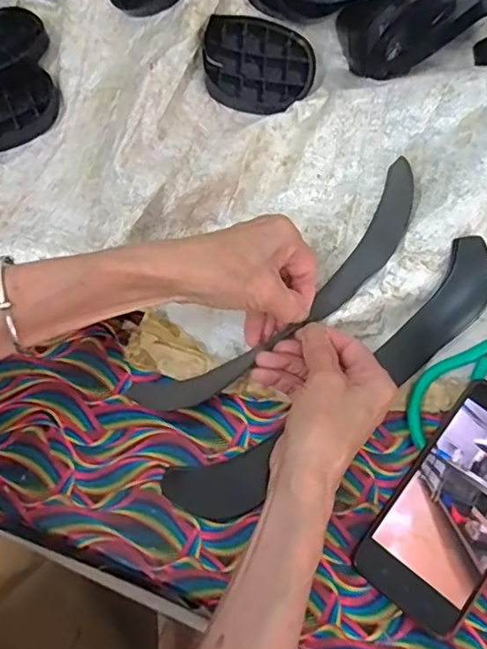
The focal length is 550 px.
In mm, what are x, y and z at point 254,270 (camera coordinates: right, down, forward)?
(7, -35, 355)

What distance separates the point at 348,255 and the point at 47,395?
0.863ft

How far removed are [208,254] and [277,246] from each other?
4.9cm

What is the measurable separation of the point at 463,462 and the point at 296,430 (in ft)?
0.431

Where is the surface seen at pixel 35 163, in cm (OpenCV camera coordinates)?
(-20.2, -15.8, 54.4)

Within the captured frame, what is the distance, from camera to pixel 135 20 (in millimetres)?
550

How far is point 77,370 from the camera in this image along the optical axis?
441mm

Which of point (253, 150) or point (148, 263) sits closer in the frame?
point (148, 263)

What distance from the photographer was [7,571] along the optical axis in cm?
47.9

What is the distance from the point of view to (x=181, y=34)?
499 mm

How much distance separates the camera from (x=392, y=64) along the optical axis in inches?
19.77

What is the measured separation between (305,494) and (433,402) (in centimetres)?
15.2

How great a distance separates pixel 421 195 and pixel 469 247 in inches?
2.23

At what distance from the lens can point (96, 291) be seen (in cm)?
33.3

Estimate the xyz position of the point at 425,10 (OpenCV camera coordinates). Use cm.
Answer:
(16.6, -28.7, 49.4)

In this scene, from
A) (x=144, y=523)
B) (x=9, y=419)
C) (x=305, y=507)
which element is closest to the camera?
(x=305, y=507)

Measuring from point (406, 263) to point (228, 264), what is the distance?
0.511 feet

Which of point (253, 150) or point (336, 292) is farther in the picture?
point (253, 150)

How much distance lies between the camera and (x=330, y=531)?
0.381 meters

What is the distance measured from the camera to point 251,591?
30.9 centimetres

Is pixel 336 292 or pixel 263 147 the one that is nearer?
pixel 336 292

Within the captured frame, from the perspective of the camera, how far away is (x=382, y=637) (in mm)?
351

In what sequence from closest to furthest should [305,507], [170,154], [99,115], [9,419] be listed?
1. [305,507]
2. [9,419]
3. [170,154]
4. [99,115]
